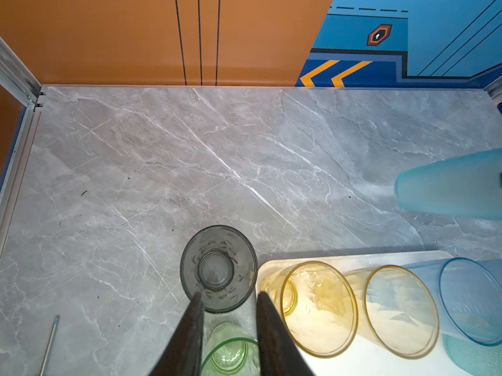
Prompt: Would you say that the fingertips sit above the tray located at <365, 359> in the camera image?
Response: Yes.

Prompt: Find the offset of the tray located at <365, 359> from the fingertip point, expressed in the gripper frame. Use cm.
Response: 21.0 cm right, 28.6 cm down and 11.4 cm forward in the hand's frame.

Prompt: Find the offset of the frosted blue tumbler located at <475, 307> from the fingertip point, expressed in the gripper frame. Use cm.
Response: 30.1 cm right, 15.3 cm down and 10.2 cm forward in the hand's frame.

